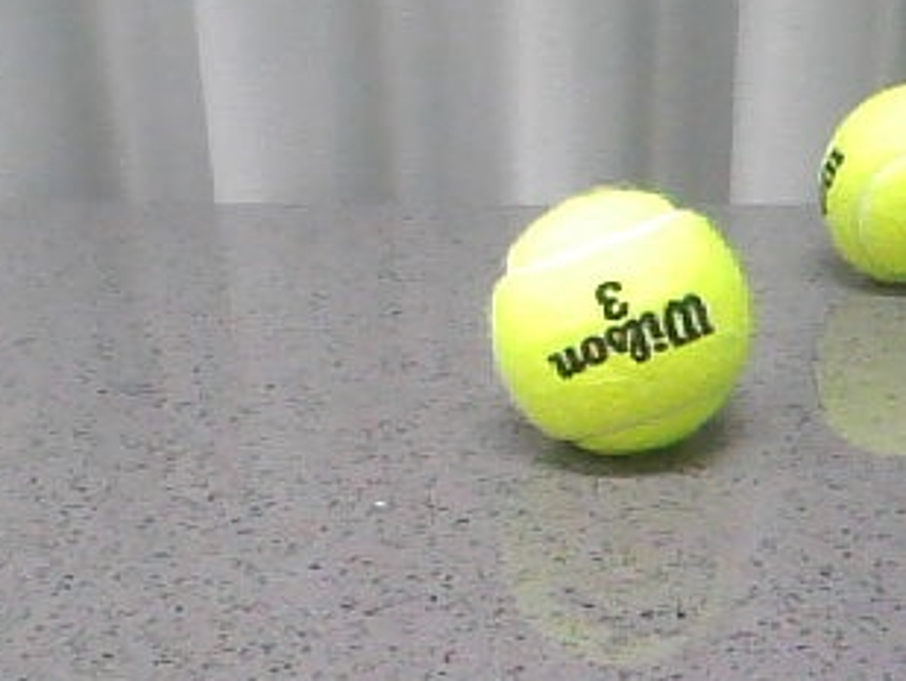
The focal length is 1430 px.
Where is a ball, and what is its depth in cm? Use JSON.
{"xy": [620, 318], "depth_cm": 36.5}
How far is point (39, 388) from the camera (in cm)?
46.9
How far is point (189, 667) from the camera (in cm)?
30.4
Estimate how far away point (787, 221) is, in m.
0.629
